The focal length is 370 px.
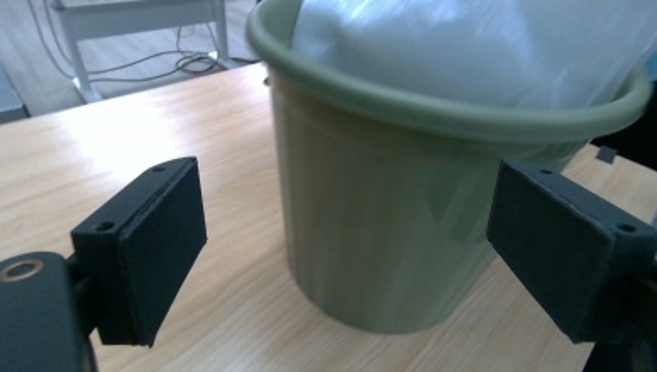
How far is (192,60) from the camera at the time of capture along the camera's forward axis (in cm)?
214.5

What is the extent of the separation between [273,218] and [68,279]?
0.298m

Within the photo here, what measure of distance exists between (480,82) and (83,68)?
6.477 ft

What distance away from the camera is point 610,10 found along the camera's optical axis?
0.555 ft

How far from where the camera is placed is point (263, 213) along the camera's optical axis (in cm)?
36.3

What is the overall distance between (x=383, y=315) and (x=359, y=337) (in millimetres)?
31

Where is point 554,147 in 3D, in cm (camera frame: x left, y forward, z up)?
(-9.8, 15.9, 1.7)

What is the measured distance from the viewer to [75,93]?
1.738 m

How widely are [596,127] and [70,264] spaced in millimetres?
179

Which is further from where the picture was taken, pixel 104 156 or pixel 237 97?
pixel 237 97

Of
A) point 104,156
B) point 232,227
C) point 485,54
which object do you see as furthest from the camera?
point 104,156

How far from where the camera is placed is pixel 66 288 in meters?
0.058

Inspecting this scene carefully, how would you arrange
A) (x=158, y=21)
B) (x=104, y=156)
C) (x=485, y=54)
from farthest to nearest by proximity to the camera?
1. (x=158, y=21)
2. (x=104, y=156)
3. (x=485, y=54)

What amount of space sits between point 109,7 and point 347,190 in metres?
1.920

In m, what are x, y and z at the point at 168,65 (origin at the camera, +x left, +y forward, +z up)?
(0.910, 2.085, 0.689)

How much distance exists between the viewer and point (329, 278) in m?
0.249

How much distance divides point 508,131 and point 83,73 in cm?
200.8

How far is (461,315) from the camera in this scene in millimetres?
291

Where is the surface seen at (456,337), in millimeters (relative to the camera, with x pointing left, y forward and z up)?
(-97, 276, -115)

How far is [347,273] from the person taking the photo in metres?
0.233

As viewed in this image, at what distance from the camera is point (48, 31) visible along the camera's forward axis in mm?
2289

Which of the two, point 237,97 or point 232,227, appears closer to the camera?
point 232,227

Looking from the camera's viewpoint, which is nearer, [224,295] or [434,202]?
[434,202]
